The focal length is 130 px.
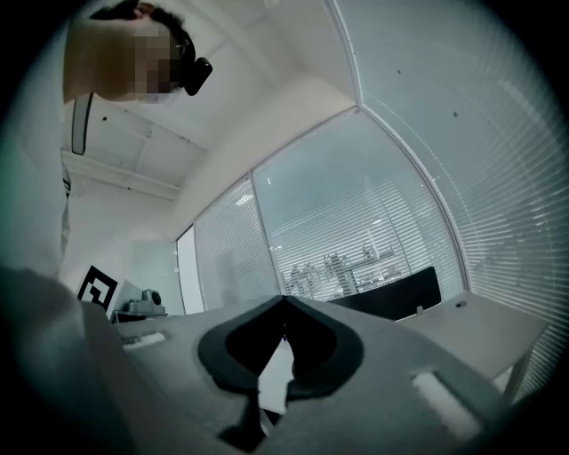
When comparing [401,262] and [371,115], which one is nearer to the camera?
[401,262]

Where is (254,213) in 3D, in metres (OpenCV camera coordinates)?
(-0.290, -0.121, 1.167)

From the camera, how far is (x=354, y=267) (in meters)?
0.75

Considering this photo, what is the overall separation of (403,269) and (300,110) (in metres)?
1.58

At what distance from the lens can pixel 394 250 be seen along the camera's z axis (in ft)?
2.14

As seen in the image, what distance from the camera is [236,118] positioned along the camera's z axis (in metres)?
1.55

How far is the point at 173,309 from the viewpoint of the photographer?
57.81 inches

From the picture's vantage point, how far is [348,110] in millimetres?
889

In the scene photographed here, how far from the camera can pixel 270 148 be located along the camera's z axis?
1.19 m

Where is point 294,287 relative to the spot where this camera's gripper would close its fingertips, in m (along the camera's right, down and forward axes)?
(0.058, 0.369, 0.789)

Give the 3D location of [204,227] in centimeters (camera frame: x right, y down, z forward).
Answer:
(-102.0, 0.7, 151.1)

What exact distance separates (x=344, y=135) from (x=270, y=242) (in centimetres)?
102.5

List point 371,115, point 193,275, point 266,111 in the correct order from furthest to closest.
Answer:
point 193,275 > point 266,111 > point 371,115

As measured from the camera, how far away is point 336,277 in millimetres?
784

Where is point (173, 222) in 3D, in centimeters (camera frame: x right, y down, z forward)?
(-206.4, -8.6, 202.0)

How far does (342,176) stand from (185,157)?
7.818ft

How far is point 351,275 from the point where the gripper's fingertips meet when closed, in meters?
0.79

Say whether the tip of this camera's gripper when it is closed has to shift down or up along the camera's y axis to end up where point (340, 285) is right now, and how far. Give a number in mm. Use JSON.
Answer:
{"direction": "down", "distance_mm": 309}

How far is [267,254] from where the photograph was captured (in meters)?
1.04

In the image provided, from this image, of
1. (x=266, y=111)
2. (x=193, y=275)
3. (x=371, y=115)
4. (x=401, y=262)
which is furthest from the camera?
(x=193, y=275)

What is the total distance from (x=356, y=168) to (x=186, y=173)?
2.64 meters

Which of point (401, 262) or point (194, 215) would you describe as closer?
point (401, 262)

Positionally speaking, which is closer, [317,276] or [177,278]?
[317,276]

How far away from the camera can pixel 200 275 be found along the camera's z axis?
1429 mm

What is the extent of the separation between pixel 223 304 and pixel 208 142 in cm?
224.0

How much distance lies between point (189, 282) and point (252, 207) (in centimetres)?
143.1

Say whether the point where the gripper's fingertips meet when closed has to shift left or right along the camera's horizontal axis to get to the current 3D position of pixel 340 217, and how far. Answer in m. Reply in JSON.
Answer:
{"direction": "right", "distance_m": 0.345}
